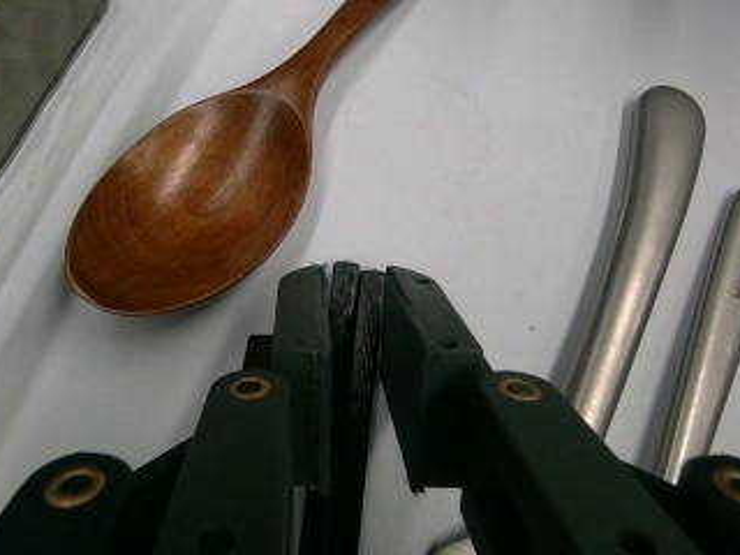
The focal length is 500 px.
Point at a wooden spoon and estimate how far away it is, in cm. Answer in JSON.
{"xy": [190, 202], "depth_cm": 10.6}
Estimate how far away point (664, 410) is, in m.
0.112
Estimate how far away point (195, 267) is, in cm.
10.4
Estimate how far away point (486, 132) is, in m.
0.138
